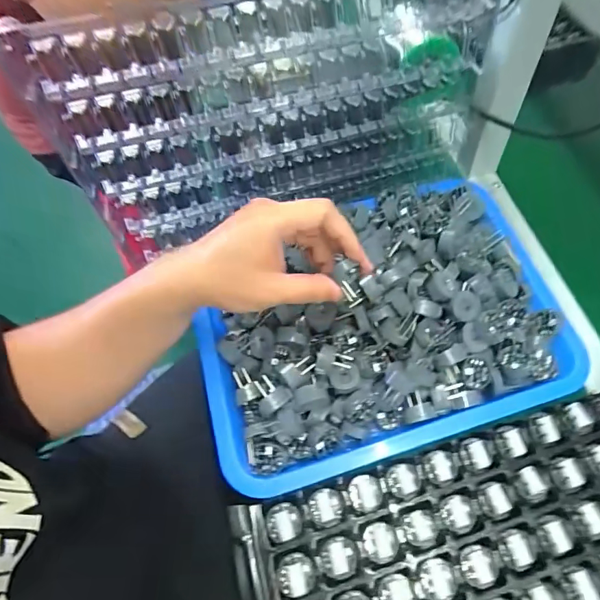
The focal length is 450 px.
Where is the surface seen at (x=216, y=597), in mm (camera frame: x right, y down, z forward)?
(-73, 269, 408)

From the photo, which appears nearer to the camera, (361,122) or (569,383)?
(569,383)

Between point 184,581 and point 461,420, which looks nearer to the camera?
point 461,420

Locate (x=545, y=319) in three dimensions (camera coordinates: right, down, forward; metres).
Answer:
(0.230, 0.018, 0.390)

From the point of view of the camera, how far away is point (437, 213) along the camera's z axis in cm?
42.6

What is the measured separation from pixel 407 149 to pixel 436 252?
12.2cm

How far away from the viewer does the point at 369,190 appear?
501mm

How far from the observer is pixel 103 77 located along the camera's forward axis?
0.352m

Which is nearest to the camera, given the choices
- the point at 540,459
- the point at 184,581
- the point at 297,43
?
the point at 540,459

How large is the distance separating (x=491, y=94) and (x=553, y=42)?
0.997 feet

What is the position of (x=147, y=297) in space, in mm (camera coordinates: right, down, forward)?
(-116, -1, 374)

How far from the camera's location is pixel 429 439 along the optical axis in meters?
0.351

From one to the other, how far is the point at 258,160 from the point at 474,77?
0.225 metres

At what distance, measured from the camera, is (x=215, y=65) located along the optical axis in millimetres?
367

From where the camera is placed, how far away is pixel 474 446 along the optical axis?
1.150ft

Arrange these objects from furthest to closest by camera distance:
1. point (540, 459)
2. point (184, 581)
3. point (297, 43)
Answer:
point (184, 581) → point (297, 43) → point (540, 459)

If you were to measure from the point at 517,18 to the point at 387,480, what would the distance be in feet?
1.372

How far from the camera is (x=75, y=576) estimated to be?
38.9cm

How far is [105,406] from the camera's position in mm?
422

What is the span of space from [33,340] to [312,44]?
33.1 cm

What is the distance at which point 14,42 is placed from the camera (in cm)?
33.4

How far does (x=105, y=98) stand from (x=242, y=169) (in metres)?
0.121

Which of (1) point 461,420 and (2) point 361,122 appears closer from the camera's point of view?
(1) point 461,420
